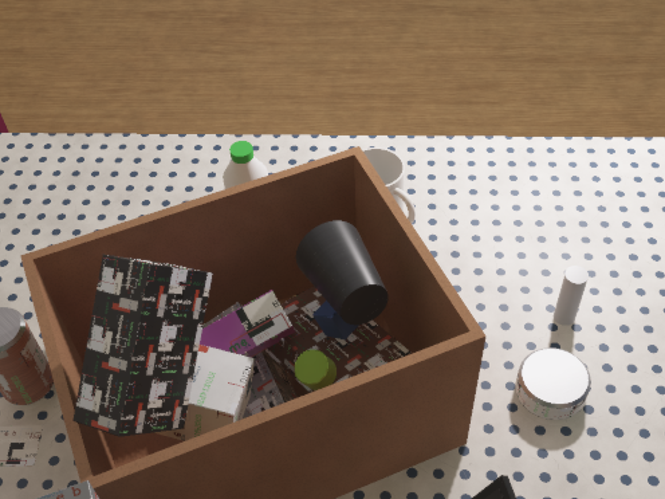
Input: What depth does the camera see the cup at (342, 271) at?
[1] 153.7 centimetres
[2] 88.1 centimetres
[3] 50.5 centimetres
[4] 28.9 centimetres
Output: 2
Input: Okay, how far behind the surface at (322, 412) does the card at (3, 447) sit?
[1] 20.7 centimetres
[2] 94.5 centimetres
[3] 44.3 centimetres
[4] 201.6 centimetres
Output: 1
Input: Measure the straight-line distance from the surface at (246, 189) to the box at (141, 346).
[1] 74.8 centimetres
[2] 37.9 centimetres
[3] 26.9 centimetres
[4] 53.2 centimetres
Output: 3
Input: I'd like the distance from the camera to the cylinder at (315, 369).
[1] 24.8 centimetres
[2] 47.0 centimetres
[3] 89.1 centimetres
Output: 3
